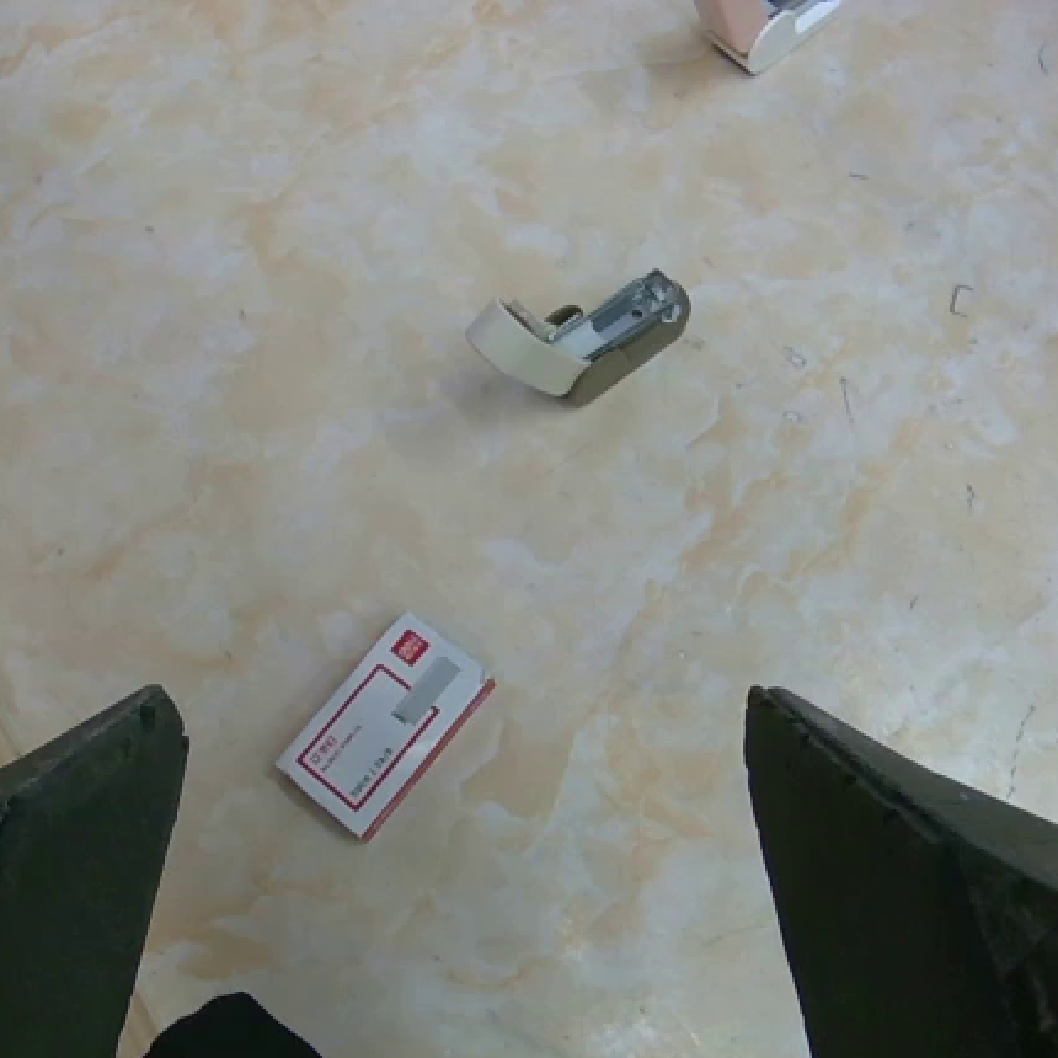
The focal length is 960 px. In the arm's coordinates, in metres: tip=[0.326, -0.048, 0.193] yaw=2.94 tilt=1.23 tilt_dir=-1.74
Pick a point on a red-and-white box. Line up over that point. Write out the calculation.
Red-and-white box: pixel (404, 702)
Going straight down, the gripper lands at: (519, 839)
Offset right in the picture ≈ -0.037 m
Offset up in the picture ≈ 0.042 m
Picture right, in the arm's axes = (cos(yaw), sin(yaw)) = (cos(2.94), sin(2.94)) = (-0.980, 0.200)
Picture up, in the arm's axes = (-sin(yaw), cos(yaw)) = (-0.200, -0.980)
Move = offset right * picture right + offset up * picture up = -0.037 * (-0.980, 0.200) + 0.042 * (-0.200, -0.980) = (0.028, -0.049) m
New position = tip + move = (0.326, -0.048) + (0.028, -0.049) = (0.354, -0.097) m
Distance to move = sqrt(0.028^2 + (-0.049)^2) = 0.056 m
Lined up already (within 0.02 m)? 0.056 >= 0.02, so no
